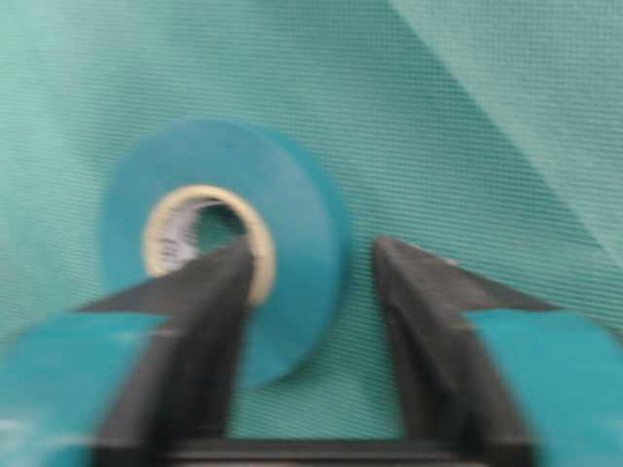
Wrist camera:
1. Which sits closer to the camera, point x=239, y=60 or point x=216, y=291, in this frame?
Point x=216, y=291 is the nearer one.
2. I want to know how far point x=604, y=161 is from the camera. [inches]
Around 5.5 inches.
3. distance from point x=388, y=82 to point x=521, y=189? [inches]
It comes to 1.6 inches.
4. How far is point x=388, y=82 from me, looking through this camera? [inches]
6.1 inches from the camera.
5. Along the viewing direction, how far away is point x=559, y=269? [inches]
Around 5.8 inches.
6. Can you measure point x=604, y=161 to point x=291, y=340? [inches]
Approximately 3.2 inches.
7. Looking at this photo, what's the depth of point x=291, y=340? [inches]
Roughly 5.7 inches from the viewpoint.
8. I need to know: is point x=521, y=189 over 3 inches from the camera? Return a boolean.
true
